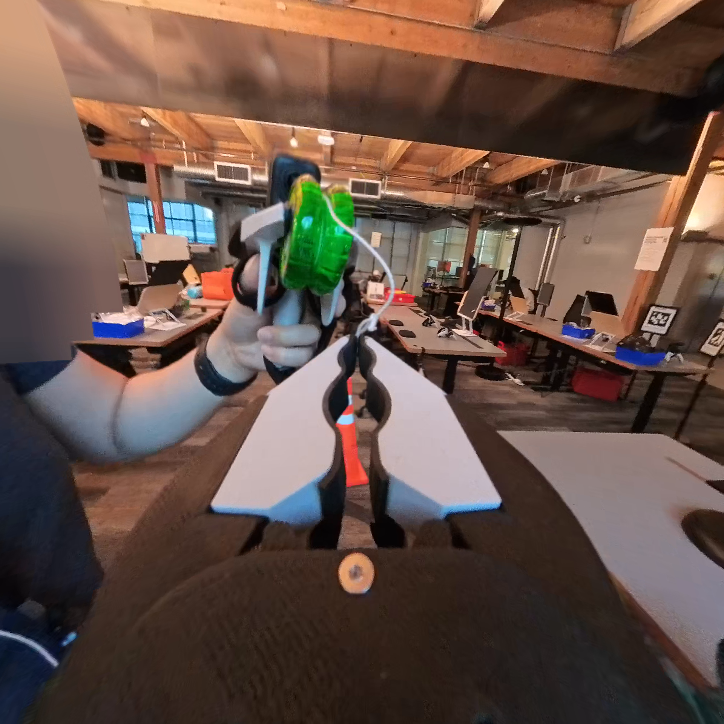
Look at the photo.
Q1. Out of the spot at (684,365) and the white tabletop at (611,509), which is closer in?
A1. the white tabletop at (611,509)

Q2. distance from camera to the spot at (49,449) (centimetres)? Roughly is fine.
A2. about 28 cm

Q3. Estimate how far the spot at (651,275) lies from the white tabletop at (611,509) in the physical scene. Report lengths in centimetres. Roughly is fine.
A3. about 378 cm

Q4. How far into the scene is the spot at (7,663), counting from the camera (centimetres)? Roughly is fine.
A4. about 22 cm

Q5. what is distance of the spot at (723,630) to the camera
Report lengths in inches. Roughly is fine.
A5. about 22 in

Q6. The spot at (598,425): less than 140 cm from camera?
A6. no

